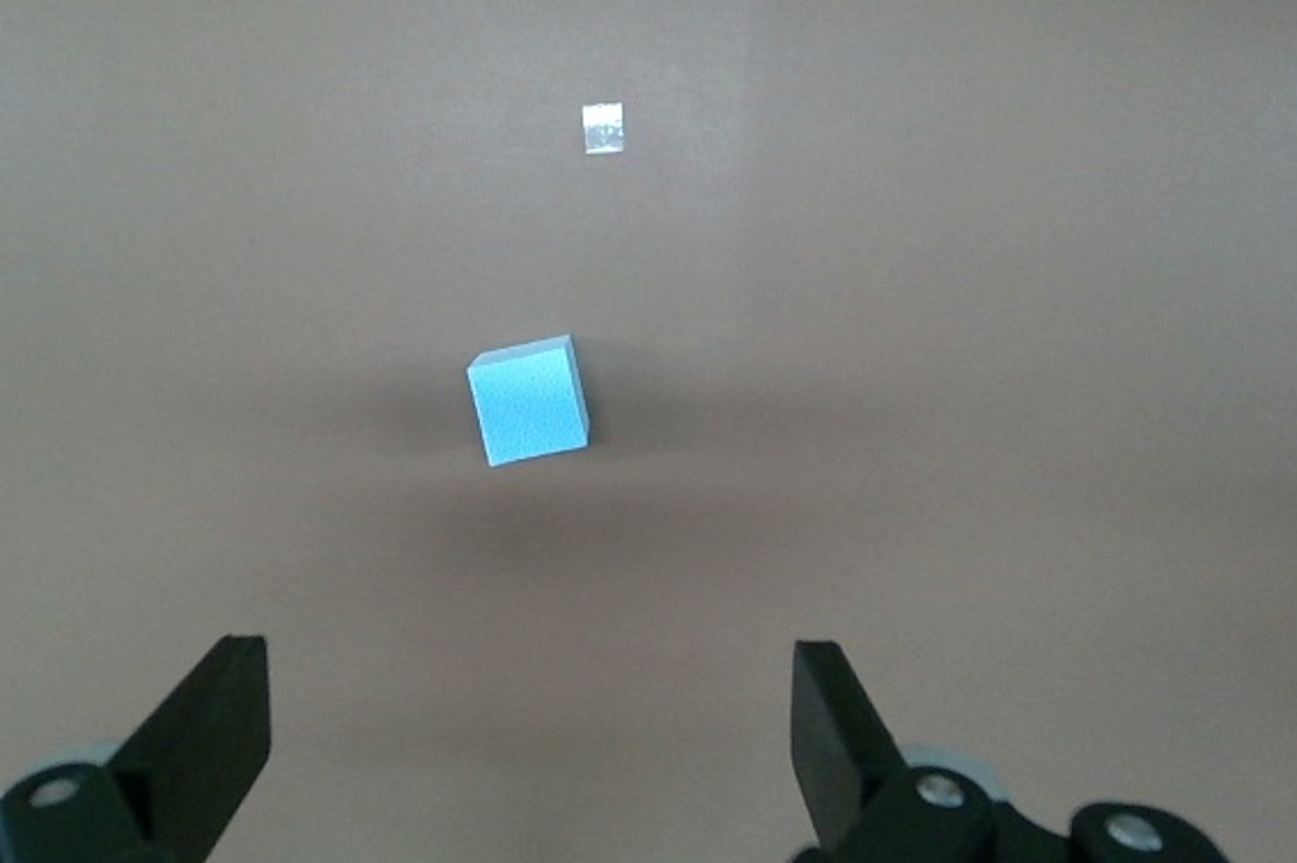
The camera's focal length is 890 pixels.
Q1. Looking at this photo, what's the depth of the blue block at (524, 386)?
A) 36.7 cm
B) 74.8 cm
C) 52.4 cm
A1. C)

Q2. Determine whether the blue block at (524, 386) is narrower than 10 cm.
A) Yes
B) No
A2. A)

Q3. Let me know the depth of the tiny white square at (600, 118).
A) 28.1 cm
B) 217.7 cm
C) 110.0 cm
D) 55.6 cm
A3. D)

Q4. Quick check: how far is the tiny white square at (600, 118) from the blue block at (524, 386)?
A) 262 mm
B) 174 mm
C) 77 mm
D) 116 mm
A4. B)

